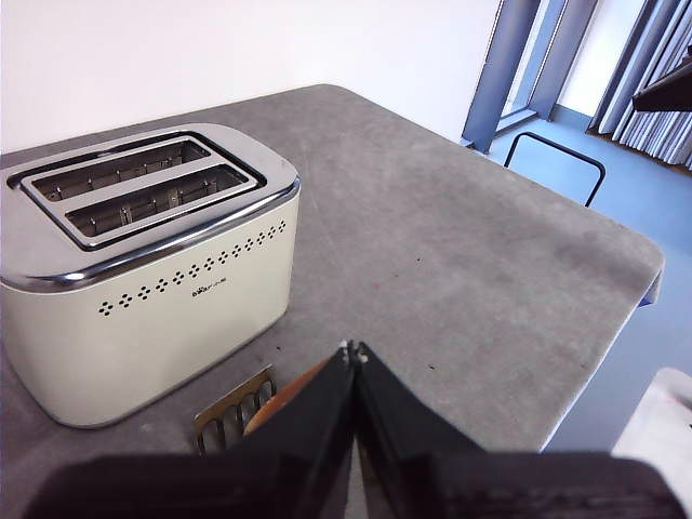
Operator: If this photo were printed on thin paper and viewed from the printed side, on which side would the toaster be: right or left?
Robot: Left.
Operator: Between the toaster and the image centre, which has the smaller pixel x-coordinate, the centre or the object?
Robot: The object.
